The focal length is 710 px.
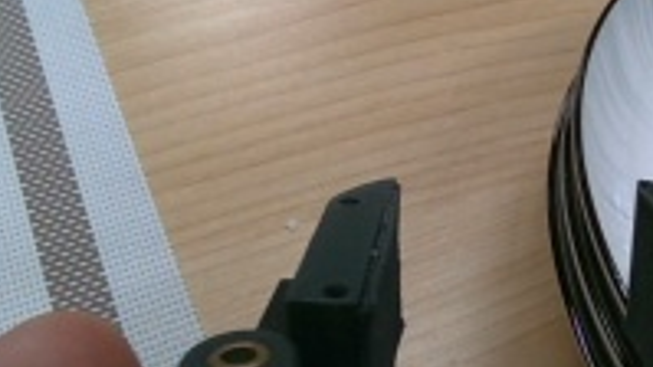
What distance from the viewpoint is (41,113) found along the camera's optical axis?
19.0 cm

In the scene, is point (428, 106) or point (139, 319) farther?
point (428, 106)

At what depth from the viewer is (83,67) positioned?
199 millimetres

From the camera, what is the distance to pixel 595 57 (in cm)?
14.2

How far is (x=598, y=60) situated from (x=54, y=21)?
0.146m

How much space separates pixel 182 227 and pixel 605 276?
0.101 metres

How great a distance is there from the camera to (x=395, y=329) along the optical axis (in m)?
0.092

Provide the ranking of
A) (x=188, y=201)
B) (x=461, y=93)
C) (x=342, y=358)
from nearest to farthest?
(x=342, y=358) < (x=188, y=201) < (x=461, y=93)

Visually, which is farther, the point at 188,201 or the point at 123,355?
the point at 188,201

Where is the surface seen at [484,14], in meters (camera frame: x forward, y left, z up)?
(0.218, -0.049, 0.053)

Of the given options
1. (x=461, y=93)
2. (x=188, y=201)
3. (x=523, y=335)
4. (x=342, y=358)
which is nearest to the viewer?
(x=342, y=358)

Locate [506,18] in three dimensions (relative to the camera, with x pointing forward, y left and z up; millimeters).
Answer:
(218, -56, 52)

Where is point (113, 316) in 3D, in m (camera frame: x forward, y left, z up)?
(0.157, 0.043, -0.028)

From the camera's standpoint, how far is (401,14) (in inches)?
8.52

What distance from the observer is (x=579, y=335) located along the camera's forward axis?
120 millimetres

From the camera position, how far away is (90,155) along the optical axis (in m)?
0.182

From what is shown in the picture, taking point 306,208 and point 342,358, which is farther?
point 306,208

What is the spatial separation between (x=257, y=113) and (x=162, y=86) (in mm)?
26

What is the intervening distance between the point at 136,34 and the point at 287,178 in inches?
2.51

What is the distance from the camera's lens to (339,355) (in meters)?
0.076

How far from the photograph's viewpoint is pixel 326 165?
182 mm

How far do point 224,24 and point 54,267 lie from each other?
0.084 meters
